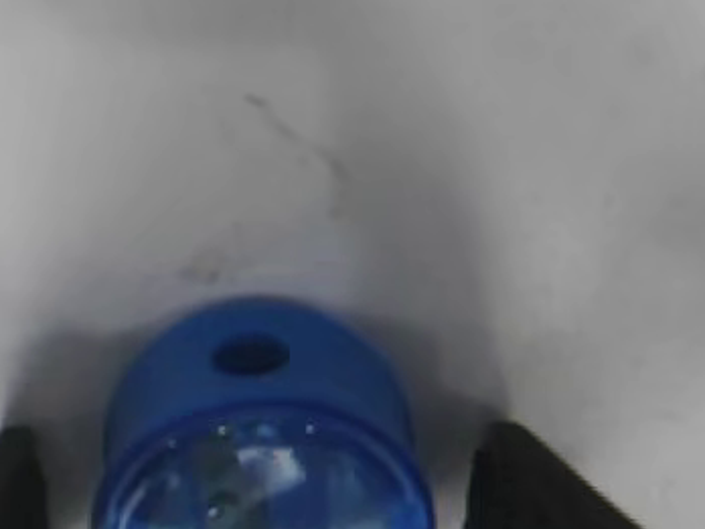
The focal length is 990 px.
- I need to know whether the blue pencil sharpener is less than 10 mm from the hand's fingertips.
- no
